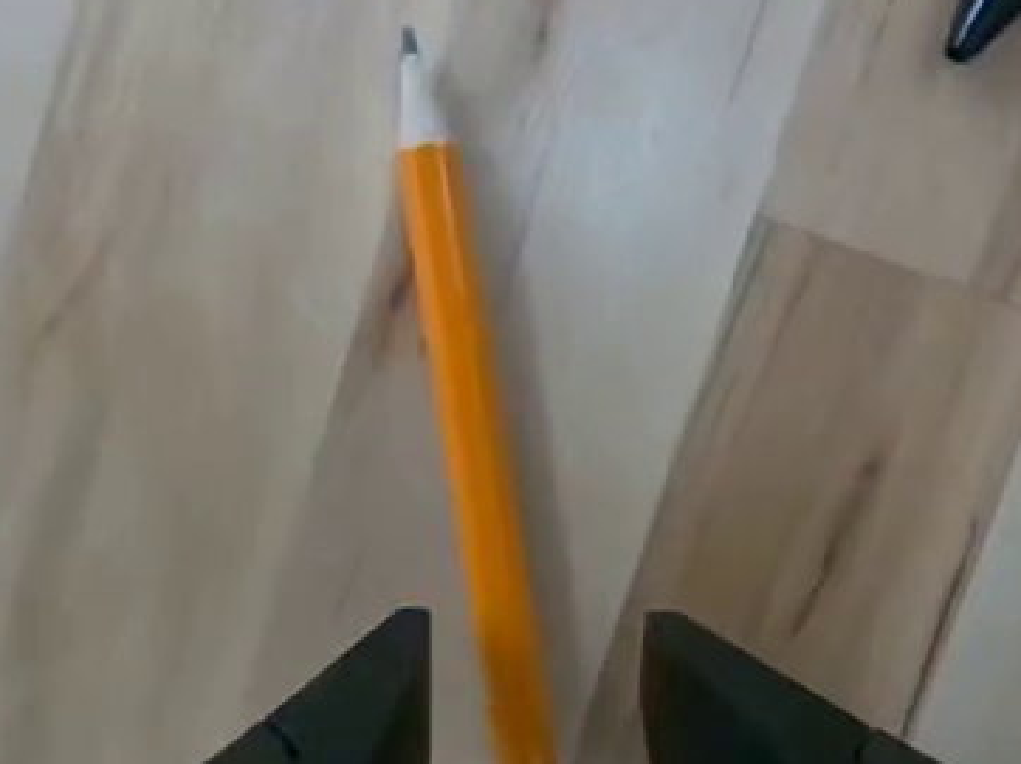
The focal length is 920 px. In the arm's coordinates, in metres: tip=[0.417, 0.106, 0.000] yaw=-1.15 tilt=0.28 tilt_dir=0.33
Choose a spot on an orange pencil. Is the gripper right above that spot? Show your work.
Orange pencil: pixel (483, 500)
Where the gripper would land: (554, 658)
Gap right in the image ≈ -0.008 m
Gap up in the image ≈ 0.019 m
Image right, in the arm's axes = (cos(yaw), sin(yaw)) = (cos(-1.15), sin(-1.15)) = (0.408, -0.913)
Image up, in the arm's axes = (-sin(yaw), cos(yaw)) = (0.913, 0.408)
Move = gap right × image right + gap up × image up = -0.008 × (0.408, -0.913) + 0.019 × (0.913, 0.408) = (0.014, 0.015) m
Target = tip + move = (0.417, 0.106) + (0.014, 0.015) = (0.431, 0.121) m
Length of the move = √(0.014² + 0.015²) = 0.021 m
Lined up (within 0.02 m)? 0.021 ≥ 0.02, so no
